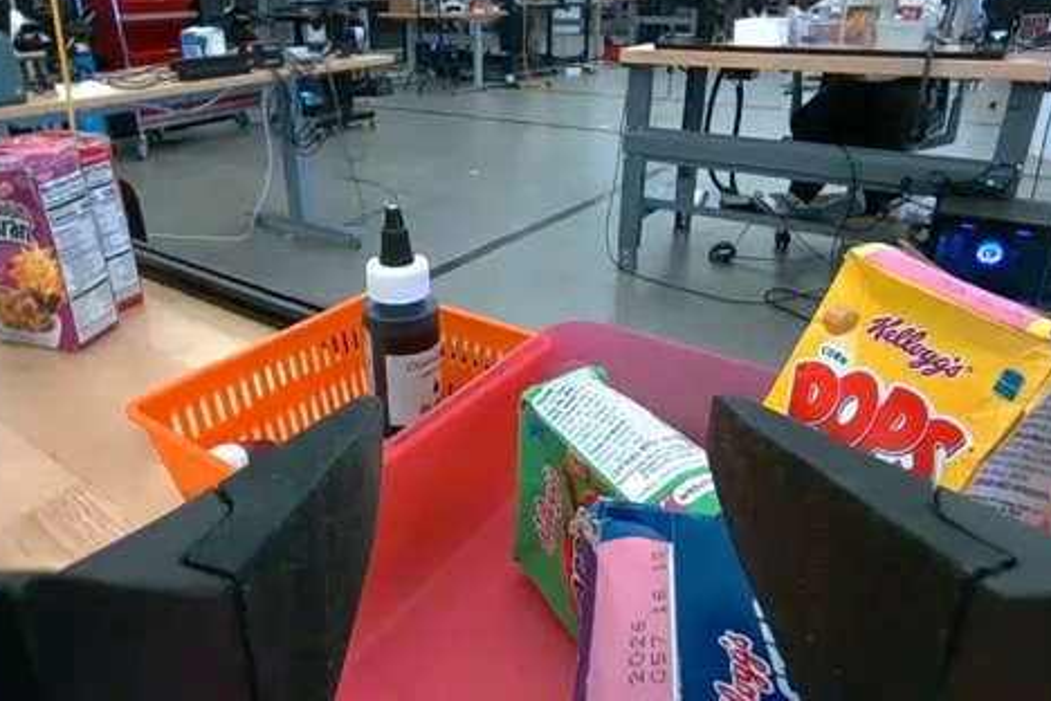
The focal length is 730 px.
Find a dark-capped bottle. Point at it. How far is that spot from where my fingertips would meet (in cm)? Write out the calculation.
Where the fingertips would meet: pixel (542, 425), depth ~ 10.9 cm
Dark-capped bottle: pixel (403, 342), depth ~ 31.7 cm
Forward = object depth - fingertip depth = 31.7 - 10.9 = 20.8 cm
Right of the fingertips ~ -4.1 cm
Down from the fingertips ~ -0.1 cm
Total distance = sqrt(forward**2 + right**2 + down**2) = sqrt(20.8**2 + (-4.1)**2 + (-0.1)**2) = 21.2 cm
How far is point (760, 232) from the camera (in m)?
3.21
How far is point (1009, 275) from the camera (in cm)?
189.8
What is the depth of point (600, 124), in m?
5.21
